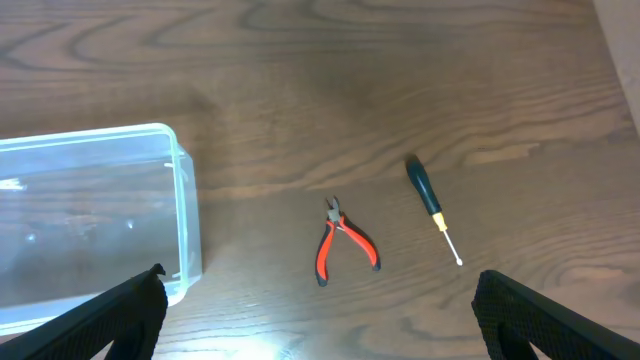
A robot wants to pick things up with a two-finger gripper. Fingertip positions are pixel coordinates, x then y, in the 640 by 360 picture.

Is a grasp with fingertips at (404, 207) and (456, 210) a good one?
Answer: Yes

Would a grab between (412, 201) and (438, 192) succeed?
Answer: Yes

